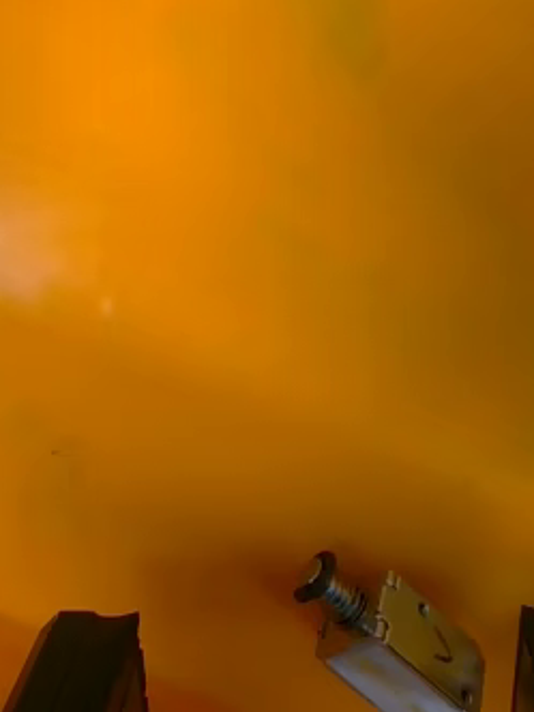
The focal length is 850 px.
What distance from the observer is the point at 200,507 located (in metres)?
0.114

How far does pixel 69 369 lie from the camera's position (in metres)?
0.104

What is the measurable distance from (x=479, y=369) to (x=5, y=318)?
0.055 meters

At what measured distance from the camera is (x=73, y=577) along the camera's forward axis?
123 millimetres

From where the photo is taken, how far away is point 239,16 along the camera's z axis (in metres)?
0.078

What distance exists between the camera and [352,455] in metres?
0.106

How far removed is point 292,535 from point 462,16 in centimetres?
6.9

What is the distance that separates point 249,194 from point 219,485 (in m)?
0.041

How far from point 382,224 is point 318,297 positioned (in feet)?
0.038

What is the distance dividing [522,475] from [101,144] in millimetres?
63

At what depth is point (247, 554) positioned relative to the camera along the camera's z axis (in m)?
0.117

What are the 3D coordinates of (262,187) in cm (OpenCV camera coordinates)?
(0.0, -1.8, 8.8)

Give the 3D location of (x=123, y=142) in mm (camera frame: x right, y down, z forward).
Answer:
(-15, -22, 87)

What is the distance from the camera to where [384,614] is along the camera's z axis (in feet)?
0.362

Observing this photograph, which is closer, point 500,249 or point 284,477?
point 500,249

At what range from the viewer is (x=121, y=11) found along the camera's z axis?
79 mm

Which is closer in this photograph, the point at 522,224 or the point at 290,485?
the point at 522,224

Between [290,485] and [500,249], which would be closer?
[500,249]

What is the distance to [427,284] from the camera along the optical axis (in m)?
0.092

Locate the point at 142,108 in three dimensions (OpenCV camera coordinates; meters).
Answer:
(-0.013, -0.025, 0.084)
